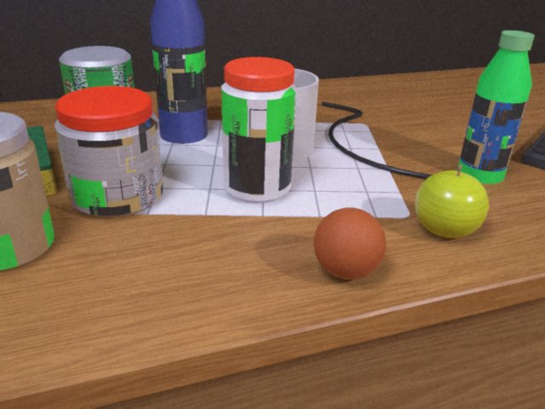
Operator: Which one's nearer, the jar at (109, 150) or the bottle at (498, 110)?
Robot: The jar.
Operator: checking depth order, the ball at (349, 243) or the surface at (198, 175) nearer the camera?
Robot: The ball at (349, 243).
Operator: I need to know which of the surface at (124, 201) and the surface at (126, 77) is farther from the camera.
Robot: The surface at (126, 77).
